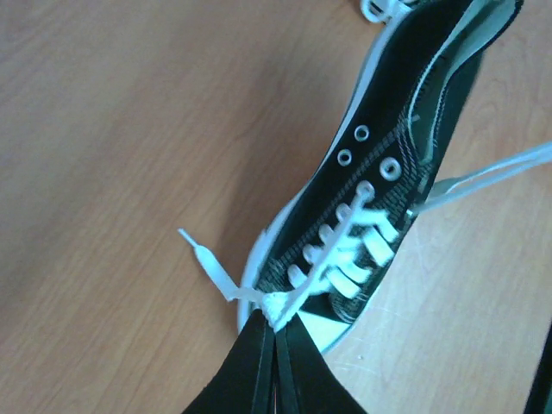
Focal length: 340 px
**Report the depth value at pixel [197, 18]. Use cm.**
27.7 centimetres

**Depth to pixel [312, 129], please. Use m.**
0.284 metres

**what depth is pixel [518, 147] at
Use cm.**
32.5 centimetres

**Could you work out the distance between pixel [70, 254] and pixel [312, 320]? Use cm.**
17.1 centimetres

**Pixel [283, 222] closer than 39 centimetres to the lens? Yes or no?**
yes

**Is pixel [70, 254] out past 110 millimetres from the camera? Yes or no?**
yes

